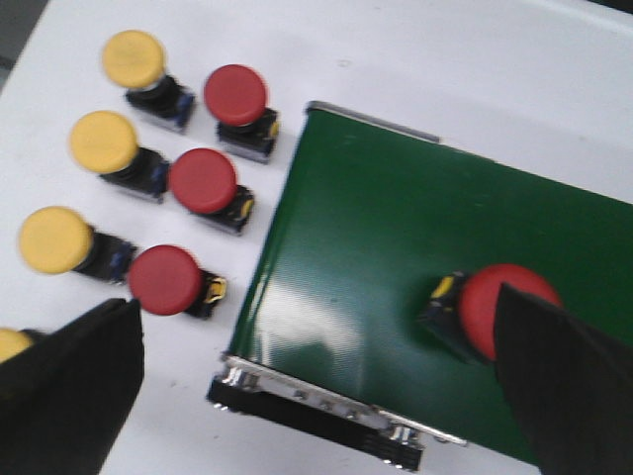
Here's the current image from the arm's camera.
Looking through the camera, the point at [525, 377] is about 8.9 centimetres away.
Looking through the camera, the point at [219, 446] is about 30.4 centimetres away.
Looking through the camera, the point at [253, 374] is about 25.0 centimetres away.
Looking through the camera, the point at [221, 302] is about 32.5 centimetres away.
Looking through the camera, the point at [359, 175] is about 27.4 centimetres away.
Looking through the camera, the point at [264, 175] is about 34.3 centimetres away.
